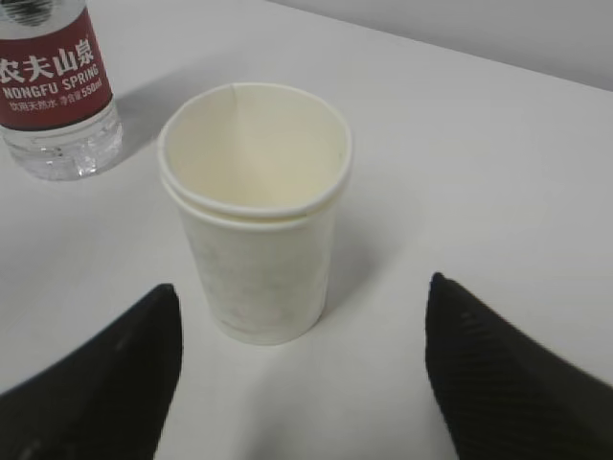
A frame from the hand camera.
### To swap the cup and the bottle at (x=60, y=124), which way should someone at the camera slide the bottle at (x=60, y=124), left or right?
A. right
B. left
A

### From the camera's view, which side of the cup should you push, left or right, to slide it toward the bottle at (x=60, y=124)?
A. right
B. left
A

